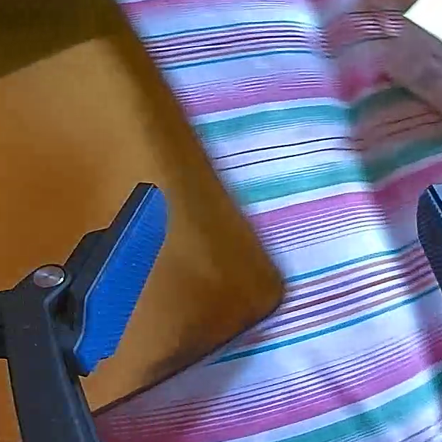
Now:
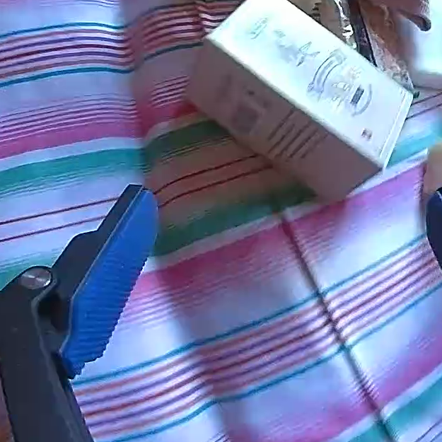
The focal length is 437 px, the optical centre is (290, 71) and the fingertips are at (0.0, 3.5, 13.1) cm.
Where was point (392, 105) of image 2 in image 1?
out of view
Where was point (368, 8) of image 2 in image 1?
out of view
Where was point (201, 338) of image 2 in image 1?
[404, 241]
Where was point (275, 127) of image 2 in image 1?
out of view
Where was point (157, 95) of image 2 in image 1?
[357, 70]
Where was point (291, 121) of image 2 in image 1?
out of view
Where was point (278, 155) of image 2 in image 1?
out of view
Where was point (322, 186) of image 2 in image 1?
out of view
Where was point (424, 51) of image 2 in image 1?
out of view
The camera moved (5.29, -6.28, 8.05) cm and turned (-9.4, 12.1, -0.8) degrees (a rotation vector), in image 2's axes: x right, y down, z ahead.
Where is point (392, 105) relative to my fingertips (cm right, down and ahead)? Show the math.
In image 1: out of view, so can't triangulate
Depth ~ 20.3 cm
Right of the camera ~ 4.9 cm
Down from the camera ~ 1.6 cm
Offset = (right, down, depth) - fingertips = (4.9, 1.6, 20.3) - (0.0, 3.5, 13.1) = (4.9, -1.9, 7.2) cm
Would closing now pinch that exact spot? no
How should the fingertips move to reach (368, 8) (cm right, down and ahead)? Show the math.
In image 1: out of view, so can't triangulate
Depth ~ 28.9 cm
Right of the camera ~ 5.3 cm
Down from the camera ~ -4.3 cm
Offset = (right, down, depth) - fingertips = (5.3, -4.3, 28.9) - (0.0, 3.5, 13.1) = (5.3, -7.8, 15.8) cm
Would closing now pinch that exact spot? no
